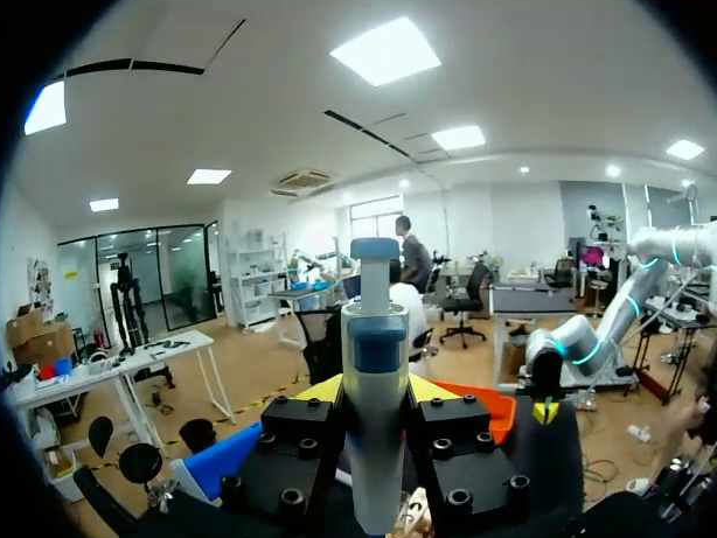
Q: What distance separates the spot at pixel (208, 299) from the camera? In m, please. Roughly is fine. Number only.
A: 5.2
Q: depth from camera for the spot at pixel (348, 137)
In m, please. Roughly is fine. Number only.
A: 2.7
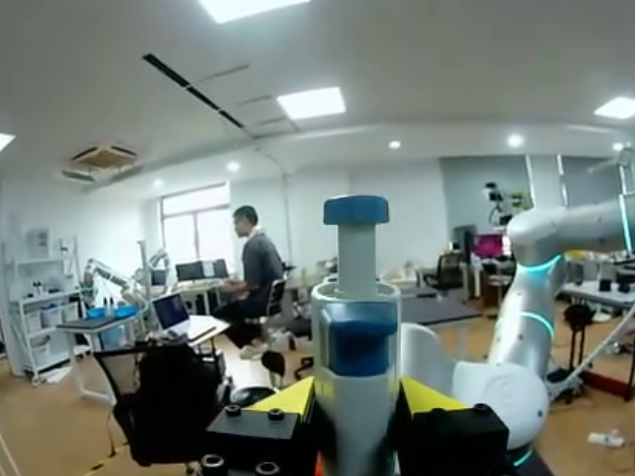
Q: What distance separates the spot at pixel (436, 304) from the camera? In m, please. Roughly is fine. Number only.
A: 2.1
Q: depth from camera for the spot at pixel (194, 140)
In m, please. Roughly is fine. Number only.
A: 3.7
